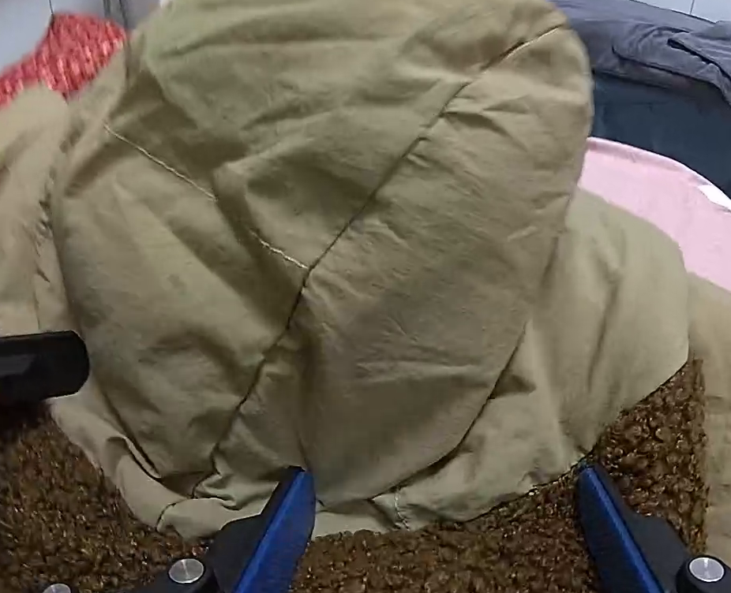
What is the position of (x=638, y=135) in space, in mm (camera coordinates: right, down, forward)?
(464, -300, 732)

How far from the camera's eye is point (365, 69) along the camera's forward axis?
0.096m

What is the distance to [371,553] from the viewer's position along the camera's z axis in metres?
0.100

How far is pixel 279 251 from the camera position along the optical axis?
100 millimetres

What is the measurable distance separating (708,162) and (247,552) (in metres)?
0.859

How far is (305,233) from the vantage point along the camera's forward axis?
0.331 feet

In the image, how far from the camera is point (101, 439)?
0.112 m

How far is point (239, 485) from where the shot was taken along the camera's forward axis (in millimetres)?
110

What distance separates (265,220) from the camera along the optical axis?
0.101 meters

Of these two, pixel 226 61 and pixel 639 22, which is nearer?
pixel 226 61

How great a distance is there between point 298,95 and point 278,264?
0.037 m

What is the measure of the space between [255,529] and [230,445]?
3.1 cm

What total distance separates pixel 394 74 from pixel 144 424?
0.100 m

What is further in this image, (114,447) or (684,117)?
(684,117)

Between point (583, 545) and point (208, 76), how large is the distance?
0.452 feet

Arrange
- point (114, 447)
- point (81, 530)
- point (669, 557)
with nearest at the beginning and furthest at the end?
point (669, 557), point (81, 530), point (114, 447)

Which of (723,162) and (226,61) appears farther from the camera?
(723,162)

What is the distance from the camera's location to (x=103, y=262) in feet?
0.362

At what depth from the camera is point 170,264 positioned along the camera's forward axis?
0.107m

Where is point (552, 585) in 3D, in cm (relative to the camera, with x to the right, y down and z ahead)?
(3.8, 6.0, 8.3)

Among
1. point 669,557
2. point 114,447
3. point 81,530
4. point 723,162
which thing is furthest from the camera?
point 723,162

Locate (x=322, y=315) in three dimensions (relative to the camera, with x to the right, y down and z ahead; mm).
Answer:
(-9, 4, 98)

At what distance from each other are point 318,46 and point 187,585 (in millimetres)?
108
